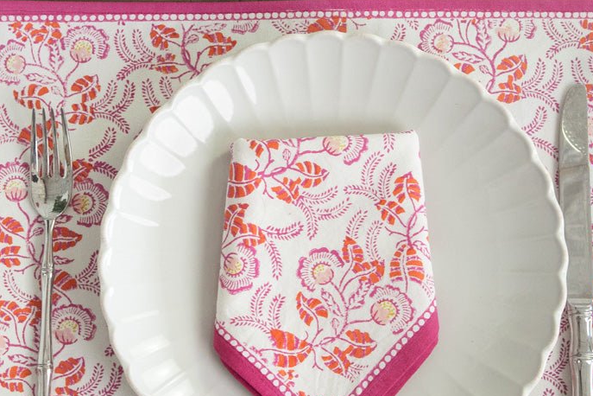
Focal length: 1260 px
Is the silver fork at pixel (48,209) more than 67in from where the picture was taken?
Nope.

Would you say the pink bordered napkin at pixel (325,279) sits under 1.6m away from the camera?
Yep.

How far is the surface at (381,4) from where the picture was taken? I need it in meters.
0.798m.

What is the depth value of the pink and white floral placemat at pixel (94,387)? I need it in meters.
0.773m.

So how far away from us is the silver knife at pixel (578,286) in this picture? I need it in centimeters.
77.0cm.

